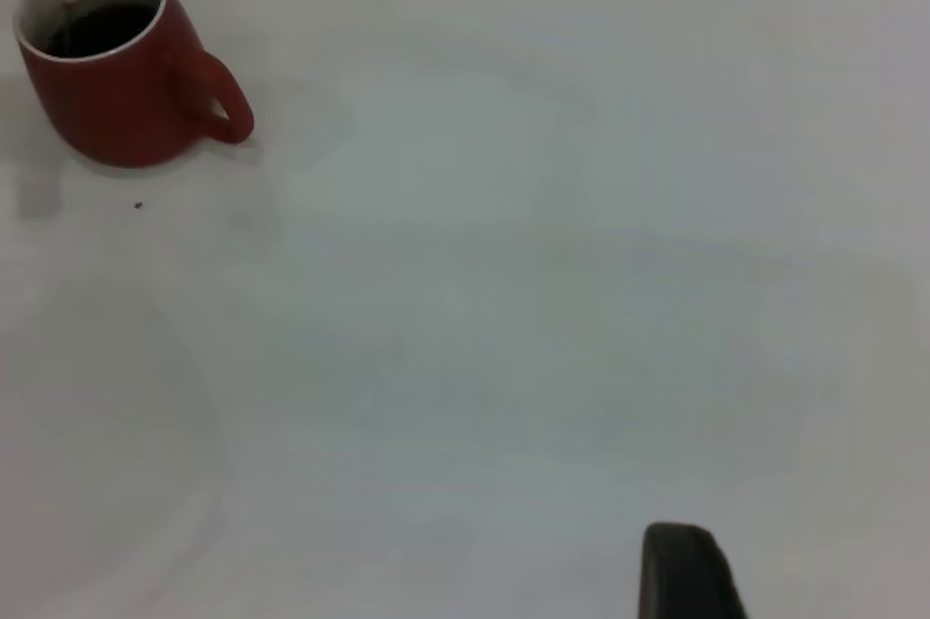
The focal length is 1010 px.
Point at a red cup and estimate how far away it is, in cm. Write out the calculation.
Location: (131, 105)
Edges: (44, 107), (195, 32)
Size in the image = sqrt((195 - 44)^2 + (107 - 32)^2) = 169 px
True size: about 8.0 cm
Depth = focal length * true size / size in the image = 1010 * 8.0 / 169 = 47.8 cm
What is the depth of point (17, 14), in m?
0.47
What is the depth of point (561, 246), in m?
0.50
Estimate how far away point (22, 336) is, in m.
0.48
